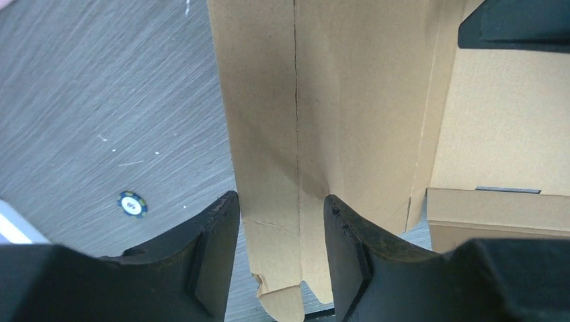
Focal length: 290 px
Centring the blue poker chip horizontally in the photo means moving it to the right.
In this photo, the way the cardboard at x=335, y=65 must go, left or right, to reach the blue poker chip is left.
toward the cardboard at x=335, y=65, the camera-relative depth direction for the blue poker chip: closer
Toward the cardboard at x=335, y=65, the blue poker chip must move in the image in this vertical direction: up.
